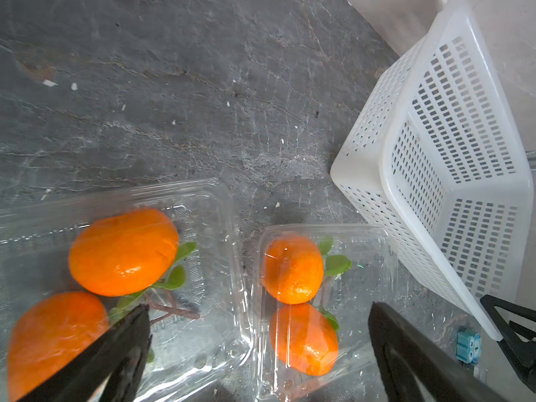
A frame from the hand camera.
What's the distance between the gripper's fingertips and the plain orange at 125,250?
Roughly 9.9 cm.
